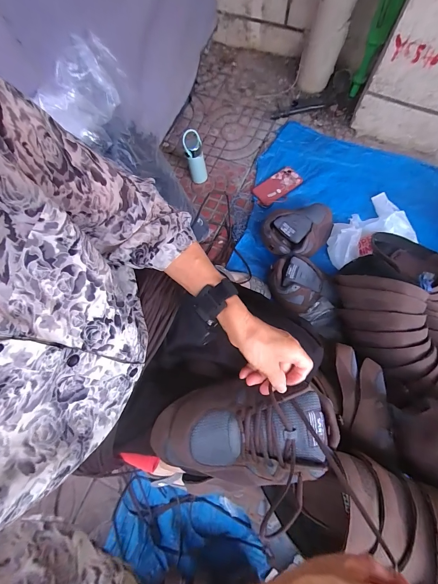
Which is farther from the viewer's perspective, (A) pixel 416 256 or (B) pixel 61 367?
(A) pixel 416 256

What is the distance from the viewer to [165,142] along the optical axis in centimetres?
105.1

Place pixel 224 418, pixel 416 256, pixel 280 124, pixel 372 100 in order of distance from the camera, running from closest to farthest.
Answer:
pixel 224 418 → pixel 416 256 → pixel 372 100 → pixel 280 124

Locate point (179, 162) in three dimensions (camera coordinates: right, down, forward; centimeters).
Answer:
(-14.2, -47.1, 99.9)

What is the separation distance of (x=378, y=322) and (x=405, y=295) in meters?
0.080

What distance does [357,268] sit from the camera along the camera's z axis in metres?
0.775

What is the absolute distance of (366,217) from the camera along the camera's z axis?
892 millimetres

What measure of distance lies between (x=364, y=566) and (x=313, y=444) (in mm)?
111

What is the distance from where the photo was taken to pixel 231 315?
1.063ft

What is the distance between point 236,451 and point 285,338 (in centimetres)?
15.4

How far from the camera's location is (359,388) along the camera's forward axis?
48.9cm

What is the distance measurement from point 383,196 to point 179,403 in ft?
2.936

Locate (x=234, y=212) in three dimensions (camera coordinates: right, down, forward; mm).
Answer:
(50, -257, 889)

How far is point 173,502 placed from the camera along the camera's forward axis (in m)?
0.642

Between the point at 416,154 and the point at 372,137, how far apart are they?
15.9 centimetres

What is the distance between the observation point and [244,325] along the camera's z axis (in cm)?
31.7

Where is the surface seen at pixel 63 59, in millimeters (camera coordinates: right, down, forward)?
(-295, -439, 518)

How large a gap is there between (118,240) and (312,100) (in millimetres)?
1045

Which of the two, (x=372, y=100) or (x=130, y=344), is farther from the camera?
(x=372, y=100)

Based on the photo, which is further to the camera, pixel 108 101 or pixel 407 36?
pixel 407 36

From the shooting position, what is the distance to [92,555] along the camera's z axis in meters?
0.251

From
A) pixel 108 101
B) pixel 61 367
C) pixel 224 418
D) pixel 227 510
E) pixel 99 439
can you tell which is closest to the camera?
pixel 61 367

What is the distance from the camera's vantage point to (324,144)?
985 millimetres
